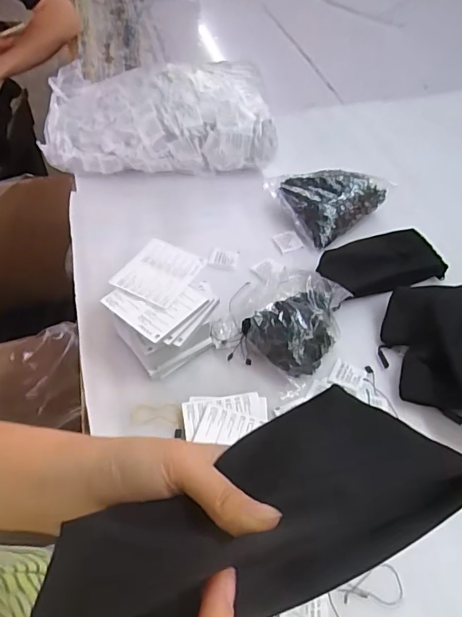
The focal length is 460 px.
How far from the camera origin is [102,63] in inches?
47.93

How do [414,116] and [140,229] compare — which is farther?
[414,116]

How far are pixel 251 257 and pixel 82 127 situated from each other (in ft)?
1.35

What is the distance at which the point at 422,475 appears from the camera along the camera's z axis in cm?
19.6

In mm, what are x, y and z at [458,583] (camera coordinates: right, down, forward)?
(215, 259, 436)

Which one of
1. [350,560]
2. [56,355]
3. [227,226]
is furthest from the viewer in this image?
[56,355]

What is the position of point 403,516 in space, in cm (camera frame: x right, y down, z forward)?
(7.0, 8.4, 18.7)

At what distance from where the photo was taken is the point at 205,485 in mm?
213

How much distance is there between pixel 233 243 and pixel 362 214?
21.5 centimetres

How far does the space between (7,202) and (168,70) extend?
0.60 m

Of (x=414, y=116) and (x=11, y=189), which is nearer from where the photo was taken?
(x=414, y=116)

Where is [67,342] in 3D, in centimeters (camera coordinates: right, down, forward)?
(-29.3, 6.1, 82.7)

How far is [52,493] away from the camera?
244 millimetres

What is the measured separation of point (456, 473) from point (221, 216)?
2.031 feet

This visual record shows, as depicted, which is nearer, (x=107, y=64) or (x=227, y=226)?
(x=227, y=226)

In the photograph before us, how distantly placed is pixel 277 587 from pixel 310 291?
1.435 ft

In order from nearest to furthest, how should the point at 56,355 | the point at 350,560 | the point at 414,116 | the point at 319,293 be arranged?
the point at 350,560 → the point at 319,293 → the point at 56,355 → the point at 414,116

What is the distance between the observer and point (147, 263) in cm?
60.5

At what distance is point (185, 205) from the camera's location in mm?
781

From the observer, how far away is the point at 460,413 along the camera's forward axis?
1.766 feet

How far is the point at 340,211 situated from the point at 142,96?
0.42 metres

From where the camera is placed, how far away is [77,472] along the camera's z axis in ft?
0.79

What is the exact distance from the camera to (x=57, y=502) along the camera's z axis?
243 mm
